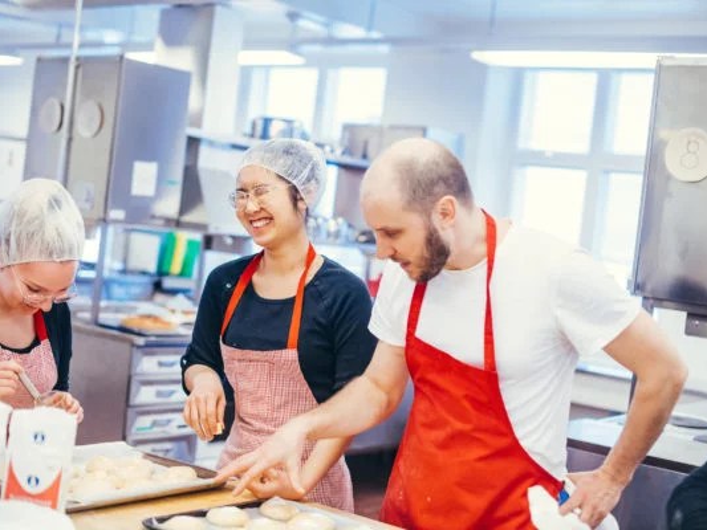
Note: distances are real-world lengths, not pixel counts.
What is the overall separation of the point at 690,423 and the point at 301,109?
6837mm

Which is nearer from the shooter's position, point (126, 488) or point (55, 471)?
point (55, 471)

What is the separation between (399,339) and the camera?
2.27 metres

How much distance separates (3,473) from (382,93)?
8.21m

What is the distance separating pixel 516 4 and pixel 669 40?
2815 millimetres

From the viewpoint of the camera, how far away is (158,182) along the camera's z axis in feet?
17.5

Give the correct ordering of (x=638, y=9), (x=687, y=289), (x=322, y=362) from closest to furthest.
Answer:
(x=322, y=362) → (x=687, y=289) → (x=638, y=9)

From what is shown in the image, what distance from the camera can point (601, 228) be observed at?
813cm

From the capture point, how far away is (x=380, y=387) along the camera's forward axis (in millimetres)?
2293

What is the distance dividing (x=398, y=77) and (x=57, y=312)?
669 centimetres

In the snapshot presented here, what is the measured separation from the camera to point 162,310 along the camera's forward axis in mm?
5485

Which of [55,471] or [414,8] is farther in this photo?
[414,8]

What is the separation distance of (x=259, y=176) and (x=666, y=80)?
1885mm

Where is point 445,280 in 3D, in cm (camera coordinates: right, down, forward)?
(21, 3, 219)

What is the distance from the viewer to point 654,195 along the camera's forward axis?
12.1 feet

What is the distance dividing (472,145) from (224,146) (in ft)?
9.45

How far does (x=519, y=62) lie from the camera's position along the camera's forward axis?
18.0 feet

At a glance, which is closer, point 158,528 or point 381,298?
point 158,528

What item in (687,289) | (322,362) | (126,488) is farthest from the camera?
(687,289)

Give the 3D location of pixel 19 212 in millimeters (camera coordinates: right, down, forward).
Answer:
(-811, -127, 2331)

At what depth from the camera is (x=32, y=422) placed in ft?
5.07

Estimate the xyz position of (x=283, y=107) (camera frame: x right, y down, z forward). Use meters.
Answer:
(-0.75, -1.67, 10.20)

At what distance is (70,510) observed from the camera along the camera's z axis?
185 centimetres
